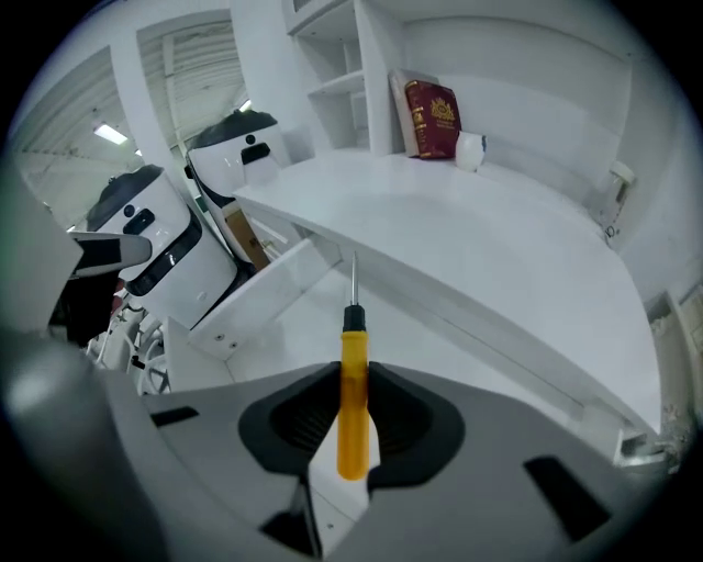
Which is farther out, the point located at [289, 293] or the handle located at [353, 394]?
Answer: The point located at [289, 293] is the more distant one.
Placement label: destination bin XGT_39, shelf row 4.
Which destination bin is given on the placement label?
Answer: The destination bin is XGT_39.
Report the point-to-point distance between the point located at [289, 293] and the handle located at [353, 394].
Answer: ~21.5 centimetres
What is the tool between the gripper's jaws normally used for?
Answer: It is a screwdriver, used for tightening or loosening screws.
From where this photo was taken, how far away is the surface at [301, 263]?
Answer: I'd estimate 26.7 centimetres.
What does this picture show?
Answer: A robot gripper holds a yellow-handled screwdriver over an open white drawer beneath a white desk, with other robots in the background.
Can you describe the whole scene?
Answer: A gripper with black fingertips holds a tool above an open drawer in a white desk. A dark red book and a small white object stand at the back of the desktop, next to some shelves. On the left, white and black robots can be seen in a large room with ceiling lights.
